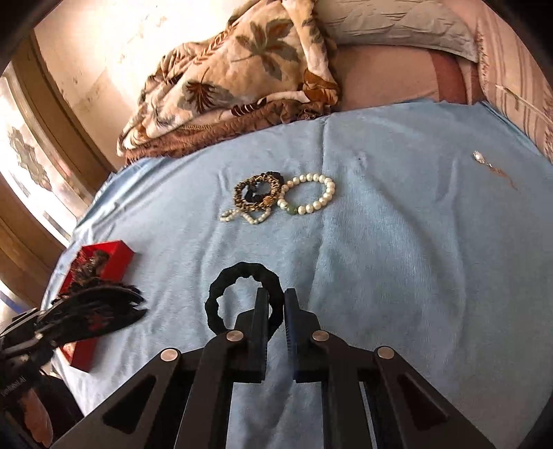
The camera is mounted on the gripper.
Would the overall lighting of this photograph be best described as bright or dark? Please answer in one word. Bright
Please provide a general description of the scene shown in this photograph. The photograph shows a bed covered with a blue-grey sheet, with pillows and a patterned brown blanket at the far end. Several small ring-shaped accessories and a red box rest on the sheet. Dark mechanical gripper parts extend into the foreground, with a black ring-shaped band at their tips.
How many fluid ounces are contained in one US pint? 16 US fluid ounces
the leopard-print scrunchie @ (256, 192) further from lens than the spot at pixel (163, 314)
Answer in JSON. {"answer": true}
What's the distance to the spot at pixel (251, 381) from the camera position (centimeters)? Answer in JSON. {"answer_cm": 6.6}
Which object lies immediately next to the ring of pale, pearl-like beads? A brown, spotted ring-shaped band lies next to the ring of pale beads.
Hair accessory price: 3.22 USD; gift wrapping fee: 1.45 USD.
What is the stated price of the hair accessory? The stated price of the hair accessory is 3.22 USD.
